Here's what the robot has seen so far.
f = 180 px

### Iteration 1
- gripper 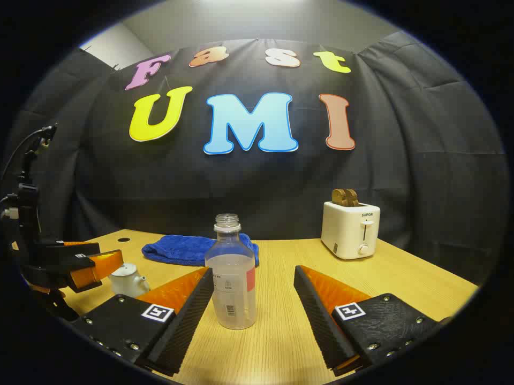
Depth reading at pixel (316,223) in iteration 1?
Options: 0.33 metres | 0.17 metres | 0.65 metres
0.65 metres


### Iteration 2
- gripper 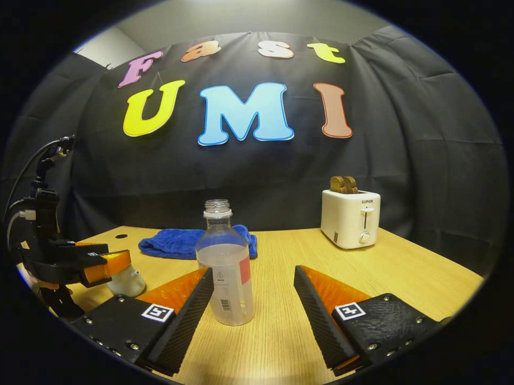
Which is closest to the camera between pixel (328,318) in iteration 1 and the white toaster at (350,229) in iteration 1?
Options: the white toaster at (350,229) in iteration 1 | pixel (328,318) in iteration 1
pixel (328,318) in iteration 1

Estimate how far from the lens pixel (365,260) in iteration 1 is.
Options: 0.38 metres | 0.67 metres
0.38 metres

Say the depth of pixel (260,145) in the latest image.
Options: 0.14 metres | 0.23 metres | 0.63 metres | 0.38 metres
0.63 metres

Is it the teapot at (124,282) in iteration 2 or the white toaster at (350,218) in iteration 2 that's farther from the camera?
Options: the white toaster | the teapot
the white toaster

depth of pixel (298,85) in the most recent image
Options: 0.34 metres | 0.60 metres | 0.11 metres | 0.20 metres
0.60 metres

